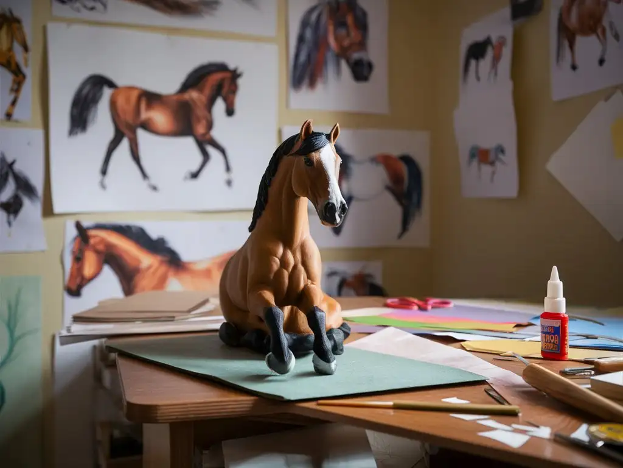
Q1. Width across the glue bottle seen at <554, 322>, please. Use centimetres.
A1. Somewhere near 3.0 centimetres.

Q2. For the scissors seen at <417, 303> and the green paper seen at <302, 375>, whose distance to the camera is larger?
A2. The farther one is the scissors.

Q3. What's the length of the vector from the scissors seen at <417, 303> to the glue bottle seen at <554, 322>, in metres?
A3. Around 0.397 metres, point to point.

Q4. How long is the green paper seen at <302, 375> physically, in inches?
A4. It comes to about 15.5 inches.

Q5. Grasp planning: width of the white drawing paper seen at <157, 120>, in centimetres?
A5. My estimate is 40.0 centimetres.

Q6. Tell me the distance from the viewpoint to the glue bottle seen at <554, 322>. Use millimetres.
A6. 1032 millimetres or so.

